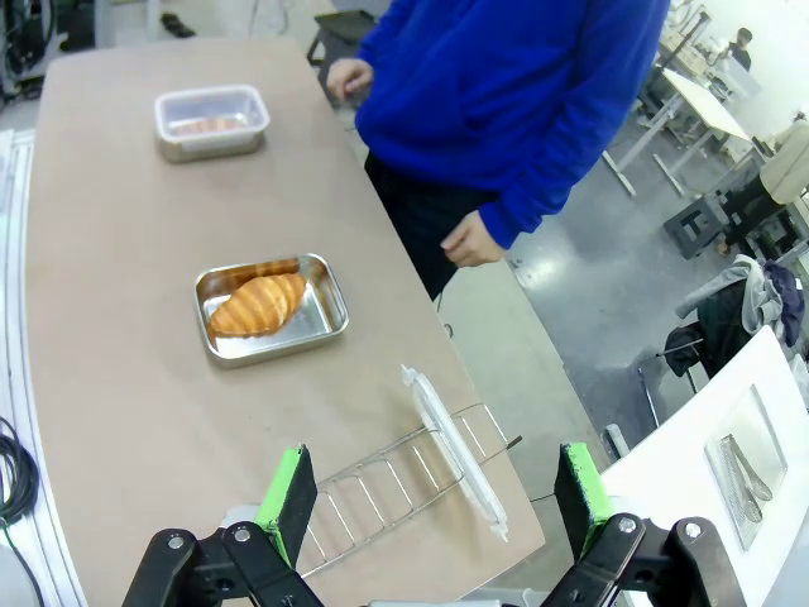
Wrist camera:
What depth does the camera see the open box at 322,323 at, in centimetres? ~63.6 cm
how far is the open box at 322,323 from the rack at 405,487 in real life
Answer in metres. ~0.251 m
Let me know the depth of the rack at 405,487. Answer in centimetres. ~56.3 cm
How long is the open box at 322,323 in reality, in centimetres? ~19.5 cm
